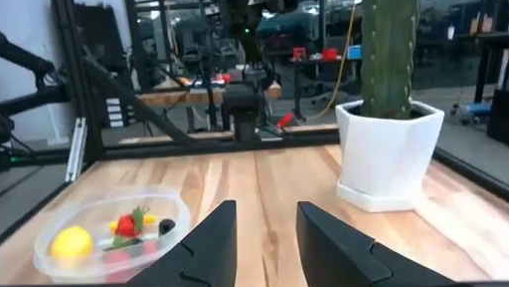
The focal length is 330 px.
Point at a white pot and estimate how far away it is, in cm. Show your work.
Pixel: (388, 145)
Opposite edges: (342, 156), (430, 156)
Apparent size = 430 - 342 = 88 px
Physical size: about 11.7 cm
Distance = focal length * physical size / apparent size = 330 * 11.7 / 88 = 43.9 cm
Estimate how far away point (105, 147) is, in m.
0.80
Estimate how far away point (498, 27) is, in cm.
352.0
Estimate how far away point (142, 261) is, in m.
0.33
